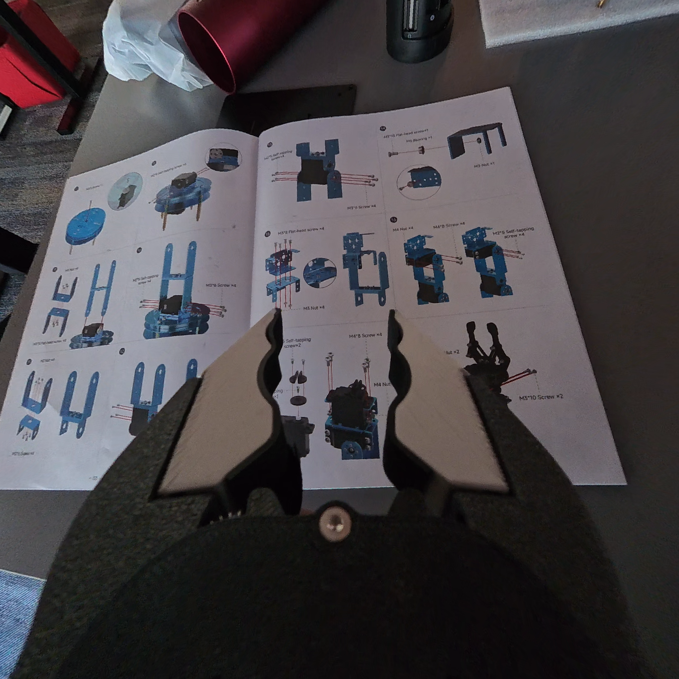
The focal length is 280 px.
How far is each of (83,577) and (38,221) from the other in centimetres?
211.3

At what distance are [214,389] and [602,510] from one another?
0.195 meters

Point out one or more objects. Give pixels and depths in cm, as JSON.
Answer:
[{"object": "open instruction booklet", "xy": [312, 279], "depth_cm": 20.4}]

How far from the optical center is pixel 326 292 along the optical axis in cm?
20.0

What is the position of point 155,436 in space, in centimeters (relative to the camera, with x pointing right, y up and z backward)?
(-4.7, -2.4, -7.2)

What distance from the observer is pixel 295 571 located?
46mm

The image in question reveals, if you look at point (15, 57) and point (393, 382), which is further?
point (15, 57)

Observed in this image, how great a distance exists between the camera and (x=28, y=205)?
1.476 m

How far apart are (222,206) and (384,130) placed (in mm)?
146

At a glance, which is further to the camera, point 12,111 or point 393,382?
point 12,111

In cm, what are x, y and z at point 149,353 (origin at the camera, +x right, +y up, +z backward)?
(-13.8, -1.0, -20.6)

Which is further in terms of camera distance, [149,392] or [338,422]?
[149,392]

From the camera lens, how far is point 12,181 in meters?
1.558

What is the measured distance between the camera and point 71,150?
1537mm

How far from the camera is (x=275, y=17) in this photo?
25.4cm

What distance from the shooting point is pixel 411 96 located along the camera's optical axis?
0.242 meters

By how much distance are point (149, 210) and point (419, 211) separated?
22.3 centimetres

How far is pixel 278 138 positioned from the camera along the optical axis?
24.5cm
